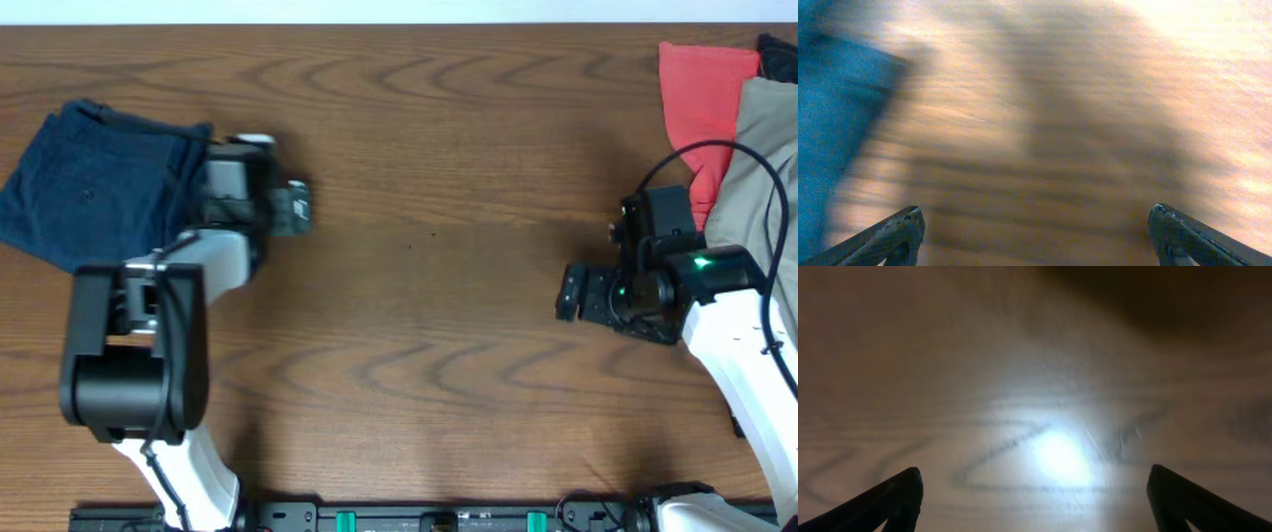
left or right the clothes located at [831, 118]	Left.
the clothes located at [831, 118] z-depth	116 mm.
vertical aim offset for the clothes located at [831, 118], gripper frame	28 mm up.
